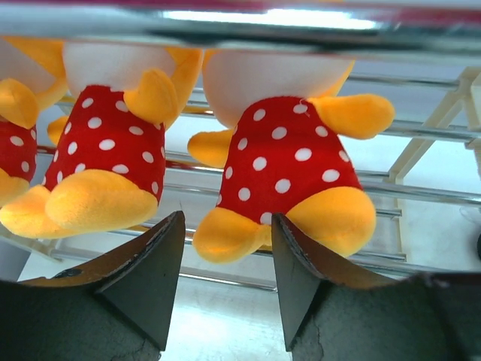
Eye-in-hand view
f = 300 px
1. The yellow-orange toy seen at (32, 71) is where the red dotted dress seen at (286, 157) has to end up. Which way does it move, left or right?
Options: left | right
left
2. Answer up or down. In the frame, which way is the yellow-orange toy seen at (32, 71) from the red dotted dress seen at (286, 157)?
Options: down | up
up
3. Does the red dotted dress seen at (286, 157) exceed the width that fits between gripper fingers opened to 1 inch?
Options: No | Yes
Yes
